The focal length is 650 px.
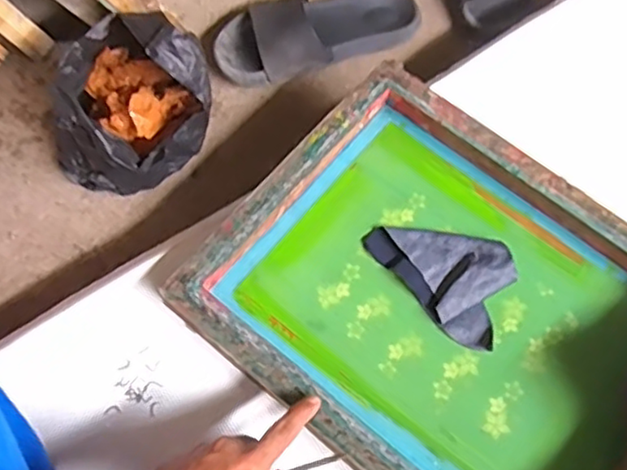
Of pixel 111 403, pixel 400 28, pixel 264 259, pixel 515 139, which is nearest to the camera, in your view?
pixel 111 403

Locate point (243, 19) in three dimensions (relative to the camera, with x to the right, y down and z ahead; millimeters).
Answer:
(-92, -283, 838)

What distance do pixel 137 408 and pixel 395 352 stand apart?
25.1cm

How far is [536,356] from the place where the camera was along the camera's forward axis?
639mm

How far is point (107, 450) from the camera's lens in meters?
0.606

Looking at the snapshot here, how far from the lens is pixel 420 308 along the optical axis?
658 millimetres

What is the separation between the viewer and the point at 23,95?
827mm

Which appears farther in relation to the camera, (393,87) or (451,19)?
(451,19)

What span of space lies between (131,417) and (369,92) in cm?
41.3

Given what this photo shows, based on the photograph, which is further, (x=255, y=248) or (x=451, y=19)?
(x=451, y=19)

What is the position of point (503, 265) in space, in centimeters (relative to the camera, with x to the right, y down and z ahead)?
(19.1, 3.0, 64.9)

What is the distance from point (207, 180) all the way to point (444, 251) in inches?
11.93

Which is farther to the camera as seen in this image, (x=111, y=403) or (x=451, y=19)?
(x=451, y=19)

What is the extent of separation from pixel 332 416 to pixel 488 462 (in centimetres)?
15.3

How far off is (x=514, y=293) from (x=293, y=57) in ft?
1.318

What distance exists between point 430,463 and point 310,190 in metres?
0.299

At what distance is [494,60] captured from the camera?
2.526 ft

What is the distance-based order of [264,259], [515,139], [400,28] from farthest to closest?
[400,28] → [515,139] → [264,259]

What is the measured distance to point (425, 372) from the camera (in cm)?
63.5

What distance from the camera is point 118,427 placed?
24.00 inches

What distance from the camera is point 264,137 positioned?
32.33 inches

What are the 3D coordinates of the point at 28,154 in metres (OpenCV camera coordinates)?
(-0.347, -0.098, 0.790)

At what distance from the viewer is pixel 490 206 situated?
27.40 inches
